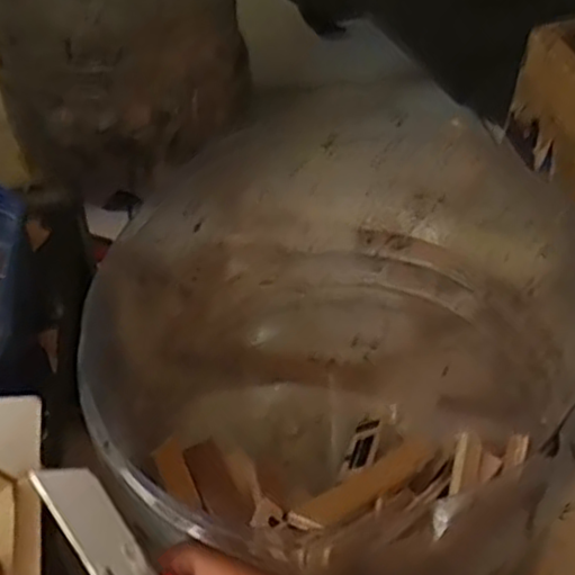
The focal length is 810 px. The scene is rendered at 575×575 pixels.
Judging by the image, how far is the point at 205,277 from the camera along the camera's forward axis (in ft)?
2.365

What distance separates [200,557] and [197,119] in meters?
0.541

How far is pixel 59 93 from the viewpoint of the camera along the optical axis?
69.3 cm

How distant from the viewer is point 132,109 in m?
0.712

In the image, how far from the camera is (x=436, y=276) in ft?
1.647

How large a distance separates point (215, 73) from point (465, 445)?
0.413 m

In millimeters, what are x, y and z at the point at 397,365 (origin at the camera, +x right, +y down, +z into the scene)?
(88, 62, 650)

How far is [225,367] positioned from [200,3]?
30.8 cm

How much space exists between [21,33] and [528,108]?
17.76 inches

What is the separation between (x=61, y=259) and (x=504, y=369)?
329 mm

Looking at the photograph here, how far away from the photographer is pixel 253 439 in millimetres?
609

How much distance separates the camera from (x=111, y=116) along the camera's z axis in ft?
2.339

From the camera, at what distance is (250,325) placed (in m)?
0.739

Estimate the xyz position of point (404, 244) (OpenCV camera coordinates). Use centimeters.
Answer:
(7.1, -2.6, 49.5)

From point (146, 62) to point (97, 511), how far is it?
0.495 metres

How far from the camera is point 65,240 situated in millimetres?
517

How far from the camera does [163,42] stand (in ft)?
2.215

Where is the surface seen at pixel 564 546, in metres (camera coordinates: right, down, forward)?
(0.188, 0.176, 0.559)
